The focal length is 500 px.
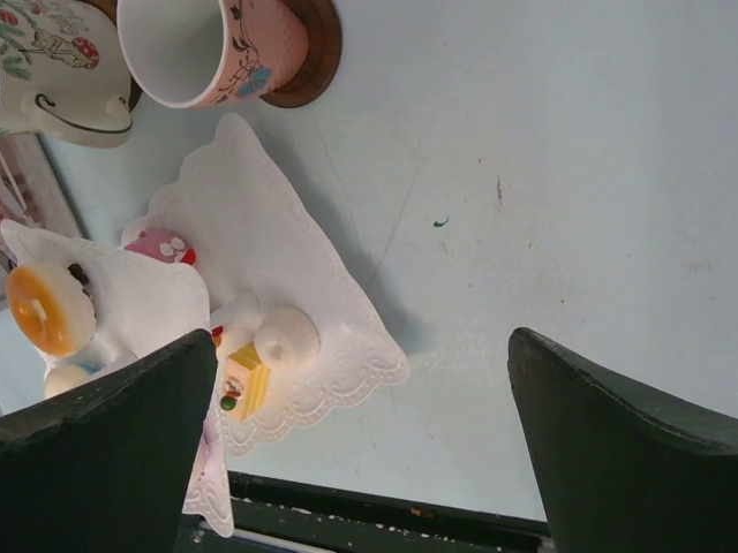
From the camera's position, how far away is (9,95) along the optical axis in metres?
0.334

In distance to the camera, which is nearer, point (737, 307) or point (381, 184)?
point (737, 307)

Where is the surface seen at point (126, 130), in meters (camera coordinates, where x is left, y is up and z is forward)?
(0.188, 0.113, 0.380)

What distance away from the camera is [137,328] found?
1.065ft

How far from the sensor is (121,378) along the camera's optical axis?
0.334 ft

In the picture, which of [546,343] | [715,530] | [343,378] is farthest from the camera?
[343,378]

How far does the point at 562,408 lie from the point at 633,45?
0.826 feet

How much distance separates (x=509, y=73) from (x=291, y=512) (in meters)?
0.467

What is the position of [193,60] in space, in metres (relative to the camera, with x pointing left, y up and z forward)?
(0.114, 0.140, 0.318)

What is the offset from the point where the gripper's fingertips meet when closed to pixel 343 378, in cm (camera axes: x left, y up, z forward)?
(1.9, -6.8, 27.2)

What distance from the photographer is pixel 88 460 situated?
0.264 ft

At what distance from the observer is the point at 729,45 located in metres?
0.258

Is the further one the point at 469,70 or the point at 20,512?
the point at 469,70

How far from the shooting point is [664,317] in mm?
312

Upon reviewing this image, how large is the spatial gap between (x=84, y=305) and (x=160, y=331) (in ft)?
0.198

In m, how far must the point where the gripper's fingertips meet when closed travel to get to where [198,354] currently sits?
0.046

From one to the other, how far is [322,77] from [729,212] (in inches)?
10.56

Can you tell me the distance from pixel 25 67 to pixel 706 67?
42.5 centimetres

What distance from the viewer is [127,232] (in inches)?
18.19

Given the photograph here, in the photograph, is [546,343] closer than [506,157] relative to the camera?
Yes

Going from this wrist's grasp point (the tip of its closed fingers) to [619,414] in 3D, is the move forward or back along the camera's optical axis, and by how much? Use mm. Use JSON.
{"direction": "back", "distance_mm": 65}

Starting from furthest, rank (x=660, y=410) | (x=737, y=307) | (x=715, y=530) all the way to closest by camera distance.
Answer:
(x=737, y=307) > (x=660, y=410) > (x=715, y=530)

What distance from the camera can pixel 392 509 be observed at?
0.471 meters

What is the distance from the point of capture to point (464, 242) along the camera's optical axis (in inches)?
13.85

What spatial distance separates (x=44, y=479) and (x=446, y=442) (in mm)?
378

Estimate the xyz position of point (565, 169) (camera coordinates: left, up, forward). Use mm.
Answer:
(-122, 66, 310)

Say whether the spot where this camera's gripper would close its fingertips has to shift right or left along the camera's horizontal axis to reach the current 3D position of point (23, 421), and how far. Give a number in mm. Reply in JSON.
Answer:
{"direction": "left", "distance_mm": 54}
